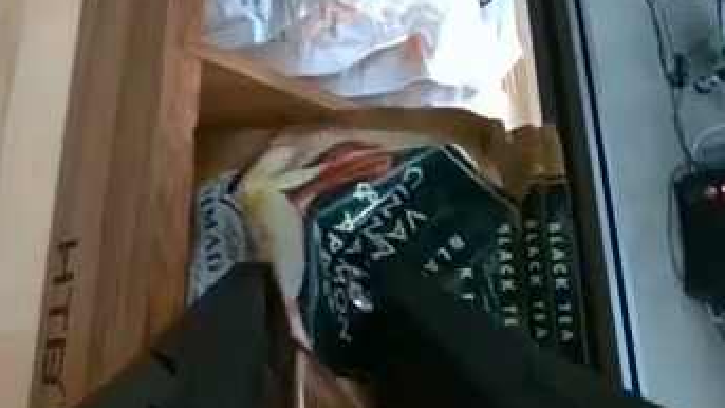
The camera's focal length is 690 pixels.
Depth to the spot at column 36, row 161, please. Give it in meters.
0.15 meters
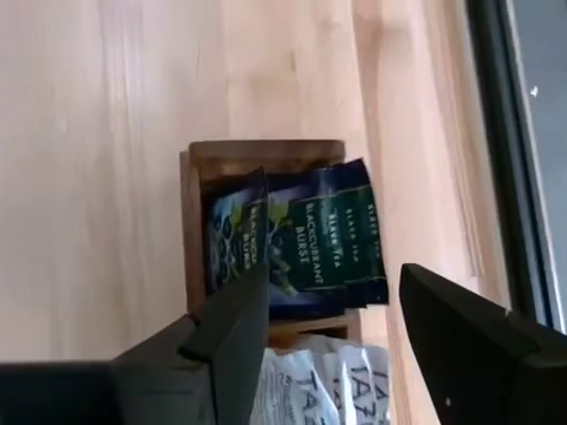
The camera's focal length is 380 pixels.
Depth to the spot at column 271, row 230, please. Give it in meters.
0.17 meters
